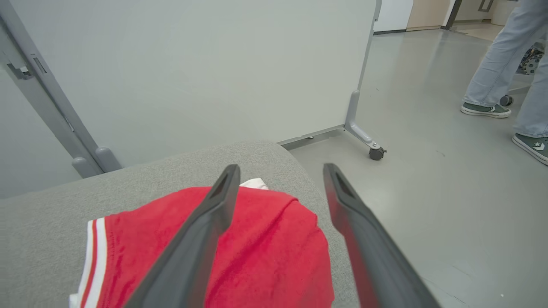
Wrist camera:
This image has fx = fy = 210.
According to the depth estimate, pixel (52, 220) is 24.0 cm from the camera.
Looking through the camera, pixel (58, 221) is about 23.9 cm away.
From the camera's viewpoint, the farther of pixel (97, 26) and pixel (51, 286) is pixel (97, 26).
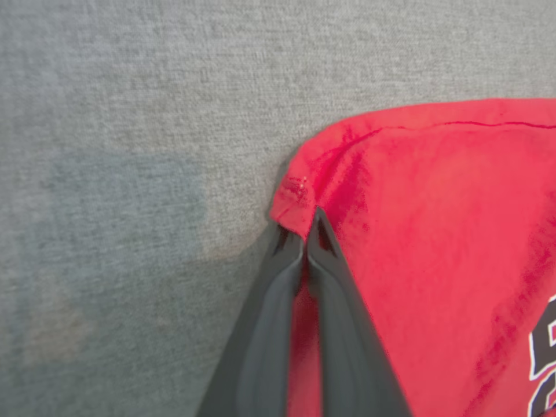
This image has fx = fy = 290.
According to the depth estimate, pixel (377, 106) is 10.7 cm from the camera.
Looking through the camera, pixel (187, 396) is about 9.1 cm away.
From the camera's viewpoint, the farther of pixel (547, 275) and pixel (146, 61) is pixel (547, 275).
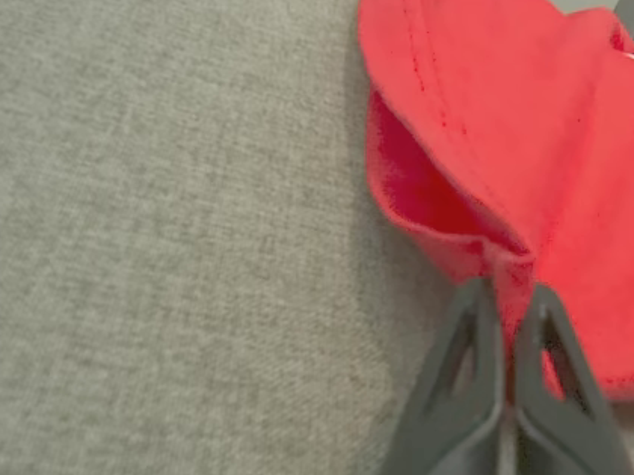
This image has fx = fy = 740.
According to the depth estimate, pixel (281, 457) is 10.1 cm from the camera.
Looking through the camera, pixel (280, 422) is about 10.5 cm away.
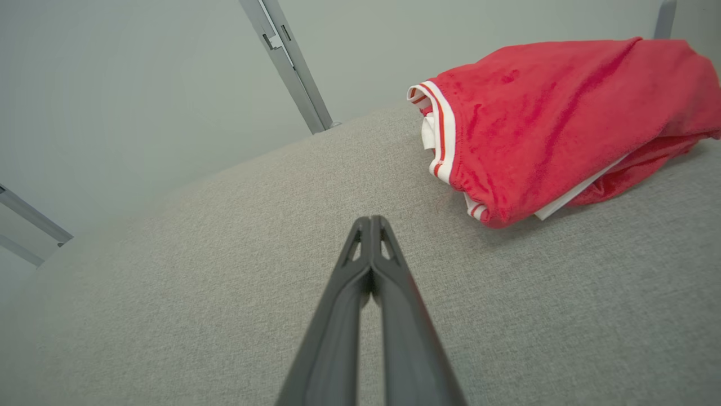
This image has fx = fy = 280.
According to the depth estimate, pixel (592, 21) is 66.9 cm from the camera.
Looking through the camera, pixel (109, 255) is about 40.7 cm away.
